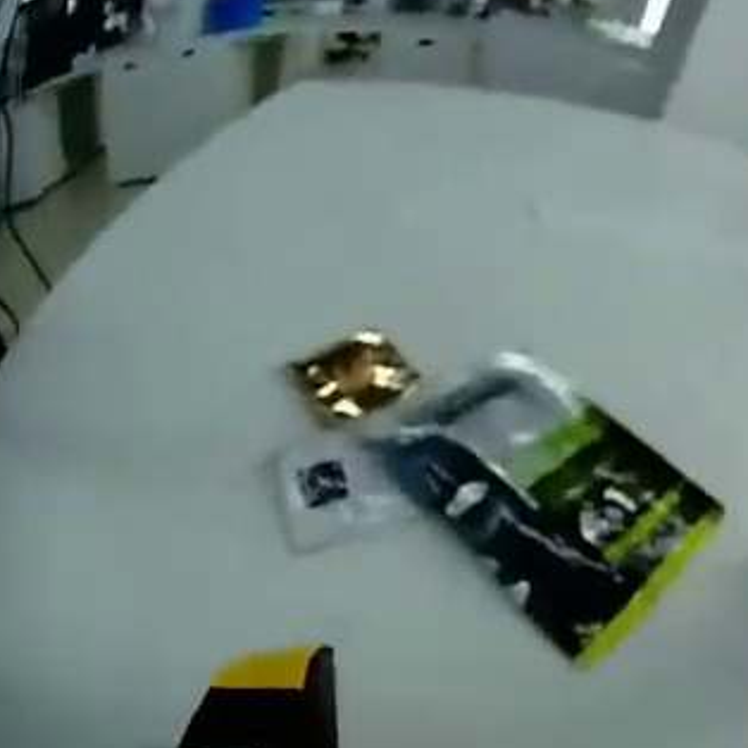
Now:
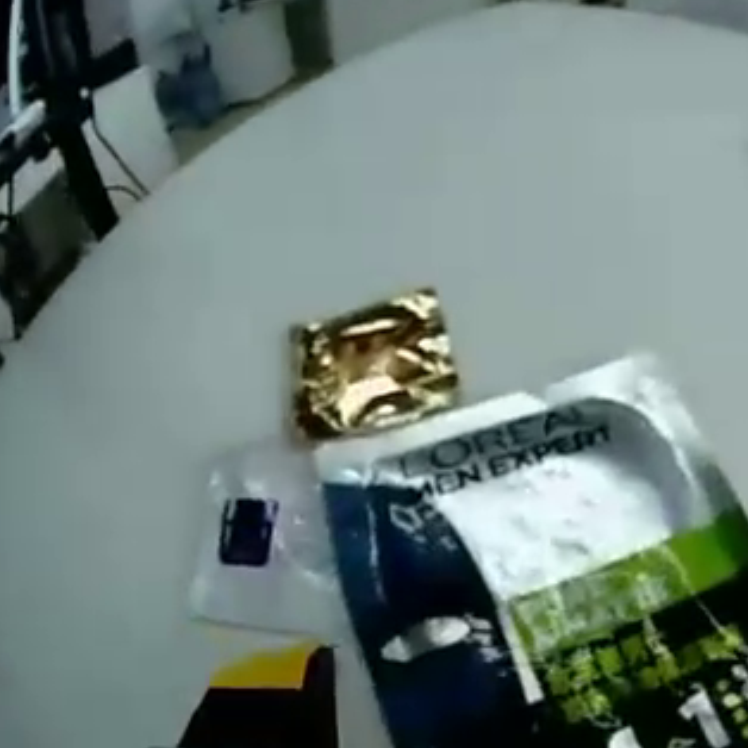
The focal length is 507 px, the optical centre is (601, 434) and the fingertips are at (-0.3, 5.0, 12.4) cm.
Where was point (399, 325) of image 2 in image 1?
[364, 351]
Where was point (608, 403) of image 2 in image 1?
[509, 369]
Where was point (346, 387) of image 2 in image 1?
[347, 391]
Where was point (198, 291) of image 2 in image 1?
[166, 354]
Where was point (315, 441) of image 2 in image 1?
[344, 423]
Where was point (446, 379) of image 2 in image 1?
[411, 376]
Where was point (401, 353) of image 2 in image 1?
[374, 367]
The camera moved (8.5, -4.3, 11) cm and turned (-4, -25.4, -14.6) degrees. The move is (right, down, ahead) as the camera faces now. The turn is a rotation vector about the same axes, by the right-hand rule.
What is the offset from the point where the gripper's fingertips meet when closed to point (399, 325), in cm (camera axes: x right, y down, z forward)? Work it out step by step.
In image 1: (364, 351)
Lens distortion: noticeable, but triangulation still works here
With the camera's turn undone = (364, 351) rotated by (4, 25.4, 14.6) degrees = (630, 297)
Shift in x = 630 - 399 = 231 px
Pixels from centre = 630 - 601 = 29 px
Depth = (focal length × move right - pixels from centre × move ahead) / shift = (507 × 8.5 - 29 × 11) / 231 = (4309.5 - 319) / 231 = 3990.5 / 231 = 17.3 cm
Right of the camera ≈ -7.5 cm
Down from the camera ≈ -4.0 cm
Offset = (right, down, depth) - fingertips = (-7.5, -4.0, 17.3) - (-0.3, 5.0, 12.4) = (-7.2, -9.0, 4.9) cm
Between the fingers? no
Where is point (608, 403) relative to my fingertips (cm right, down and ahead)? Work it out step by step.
In image 1: (509, 369)
Lens distortion: small
With the camera's turn undone = (509, 369) rotated by (4, 25.4, 14.6) degrees = (761, 338)
Shift in x = 761 - 608 = 153 px
Pixels from centre = 761 - 601 = 160 px
Depth = (focal length × move right - pixels from centre × move ahead) / shift = (507 × 8.5 - 160 × 11) / 153 = (4309.5 - 1760) / 153 = 2549.5 / 153 = 16.7 cm
Right of the camera = (x - centre x) × depth / focal length = (608 - 601) × 16.7 / 507 = 0.2 cm
Down from the camera = (y - centre y) × depth / focal length = (403 - 434) × 16.7 / 507 = -1.0 cm
Offset = (right, down, depth) - fingertips = (0.2, -1.0, 16.7) - (-0.3, 5.0, 12.4) = (0.5, -6.0, 4.3) cm
Between the fingers? no
